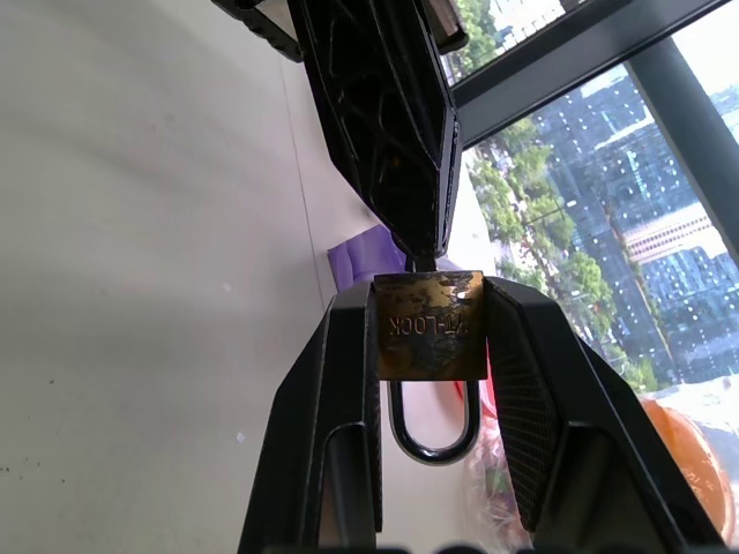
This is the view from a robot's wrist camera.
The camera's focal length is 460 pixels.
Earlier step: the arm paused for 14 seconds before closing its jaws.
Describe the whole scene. Two black gripper jaws hold a worn brass padlock with its shackle pointing down in the photo, while another black gripper reaches toward it from above. Behind them are a pale surface, something purple, and clear plastic near a round orange object. Large dark-framed windows look out on trees and glassy buildings.
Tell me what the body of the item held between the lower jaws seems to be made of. It seems to be made of brass-coloured metal with a worn, tarnished surface.
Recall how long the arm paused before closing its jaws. 14 seconds
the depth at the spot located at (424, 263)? Roughly 11 centimeters.
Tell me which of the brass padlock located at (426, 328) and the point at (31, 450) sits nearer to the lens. The brass padlock located at (426, 328).
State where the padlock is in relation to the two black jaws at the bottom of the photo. The padlock is gripped between the two black jaws.
